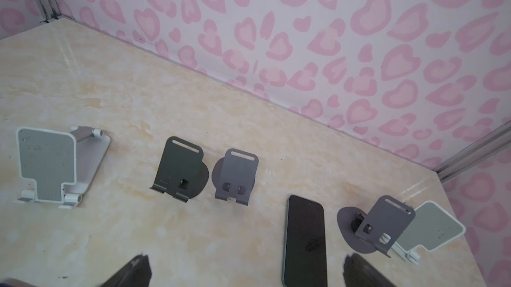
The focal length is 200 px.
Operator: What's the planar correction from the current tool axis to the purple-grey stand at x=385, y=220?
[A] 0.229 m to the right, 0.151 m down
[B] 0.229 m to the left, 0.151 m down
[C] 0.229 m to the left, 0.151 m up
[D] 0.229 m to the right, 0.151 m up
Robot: A
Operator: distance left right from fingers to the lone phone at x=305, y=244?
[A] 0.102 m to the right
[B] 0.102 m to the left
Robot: A
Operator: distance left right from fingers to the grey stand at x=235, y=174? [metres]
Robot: 0.014 m to the left.
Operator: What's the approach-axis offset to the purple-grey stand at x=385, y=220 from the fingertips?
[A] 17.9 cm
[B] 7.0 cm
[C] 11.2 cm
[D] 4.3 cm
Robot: A
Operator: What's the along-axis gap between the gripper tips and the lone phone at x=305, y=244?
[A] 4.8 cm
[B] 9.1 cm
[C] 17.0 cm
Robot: C
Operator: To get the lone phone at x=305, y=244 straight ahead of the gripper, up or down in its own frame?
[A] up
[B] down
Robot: B
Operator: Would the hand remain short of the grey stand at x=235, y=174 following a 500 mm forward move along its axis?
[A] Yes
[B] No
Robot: B
